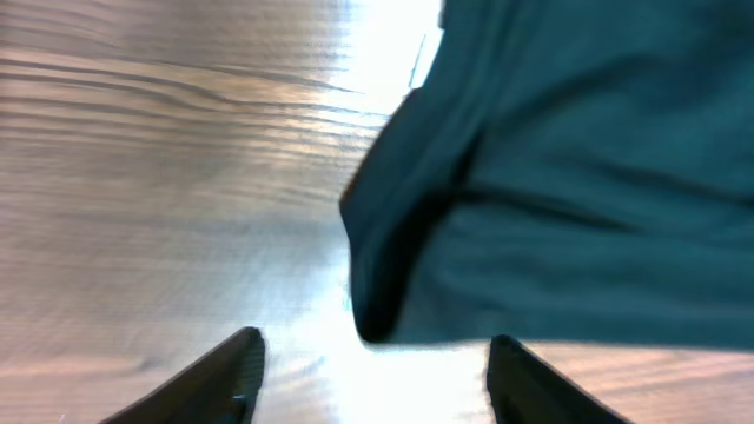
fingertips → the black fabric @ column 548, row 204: 6.2 in
